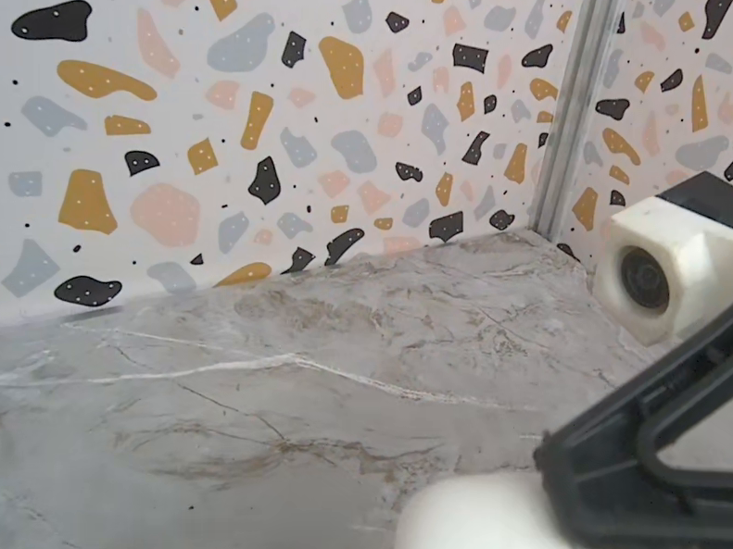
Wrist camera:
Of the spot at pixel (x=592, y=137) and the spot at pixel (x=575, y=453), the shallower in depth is the spot at pixel (x=575, y=453).
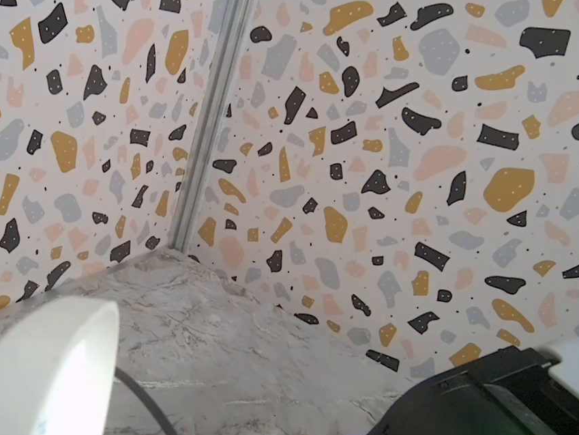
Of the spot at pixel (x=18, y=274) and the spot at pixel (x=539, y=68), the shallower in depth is the spot at pixel (x=18, y=274).
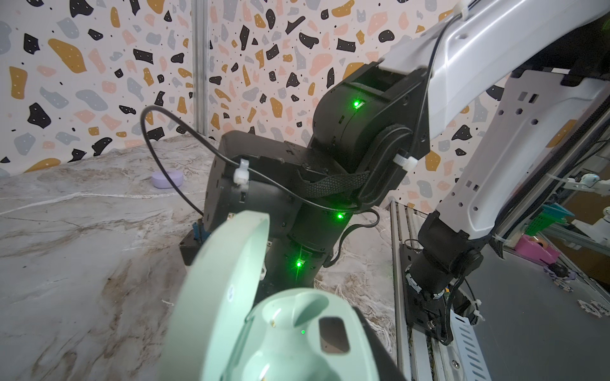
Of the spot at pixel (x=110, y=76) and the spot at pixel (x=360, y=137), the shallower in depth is the spot at pixel (x=360, y=137).
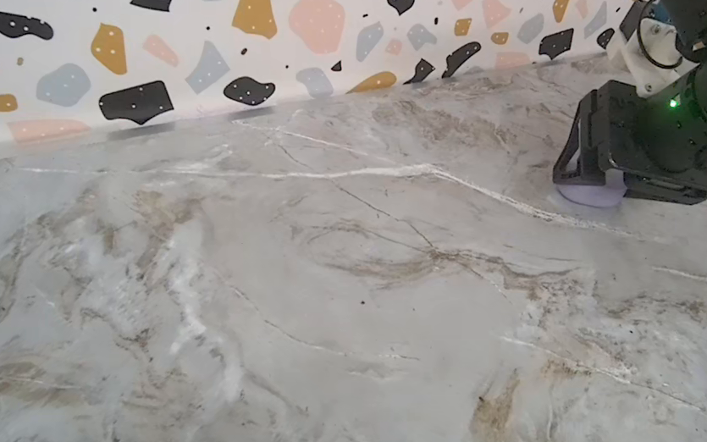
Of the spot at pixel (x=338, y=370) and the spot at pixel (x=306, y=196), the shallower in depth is the spot at pixel (x=338, y=370).
